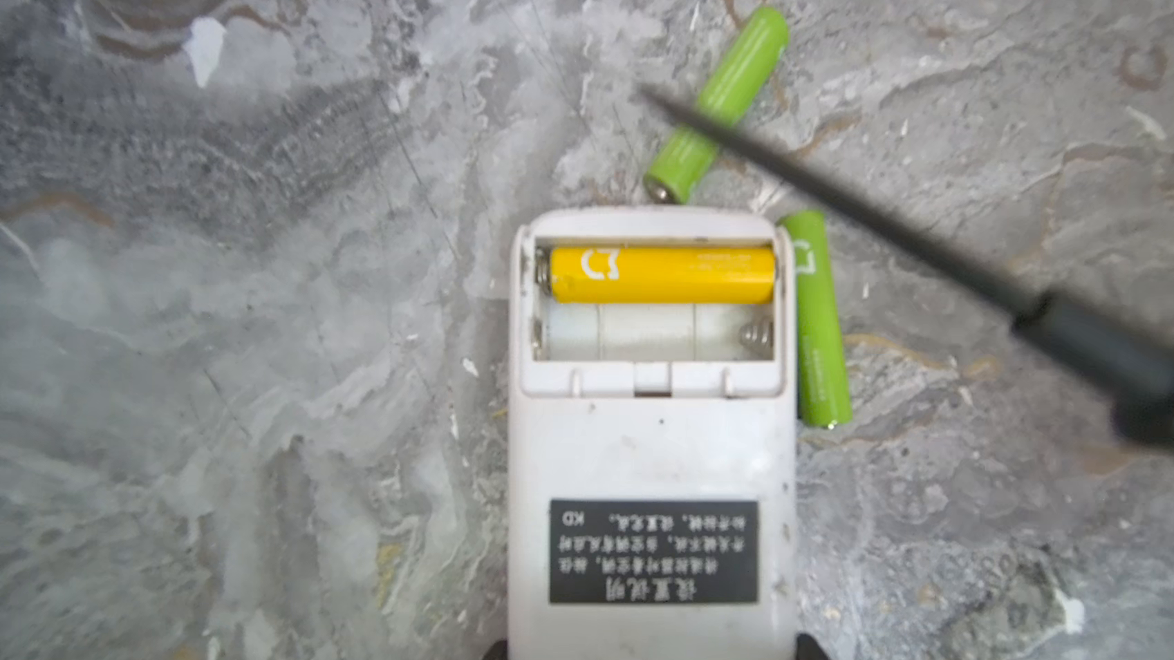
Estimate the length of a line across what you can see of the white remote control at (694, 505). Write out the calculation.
Physical size ≈ 5.1 cm
Opposite edges: (508, 501), (795, 508)
Size in pixels = √((795 − 508)² + (508 − 501)²) = 287 px
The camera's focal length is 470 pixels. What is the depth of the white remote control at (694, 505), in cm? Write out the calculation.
Depth = focal length × physical size ÷ size in pixels = 470 × 5.1 ÷ 287 = 8.4 cm
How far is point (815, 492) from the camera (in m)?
0.11
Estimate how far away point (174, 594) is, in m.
0.09
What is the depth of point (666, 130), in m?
0.10
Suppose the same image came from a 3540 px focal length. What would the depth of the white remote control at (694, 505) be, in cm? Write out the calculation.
Depth = focal length × physical size ÷ size in pixels = 3540 × 5.1 ÷ 287 = 62.9 cm
